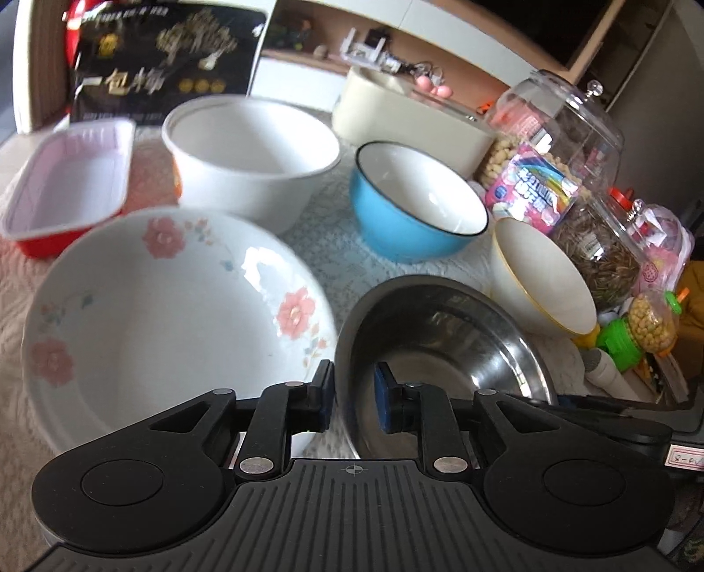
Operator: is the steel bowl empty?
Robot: Yes, there's nothing in the steel bowl.
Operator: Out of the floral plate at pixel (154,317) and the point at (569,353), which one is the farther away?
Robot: The point at (569,353)
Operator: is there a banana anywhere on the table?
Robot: no, no banana in view
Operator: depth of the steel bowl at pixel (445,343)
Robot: Approx. 24.8 cm
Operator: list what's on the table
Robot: bowls, floral plate, red and white tray, black packet, cream box, jars, colourful packet
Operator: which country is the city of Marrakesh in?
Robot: Marrakesh is in Morocco.
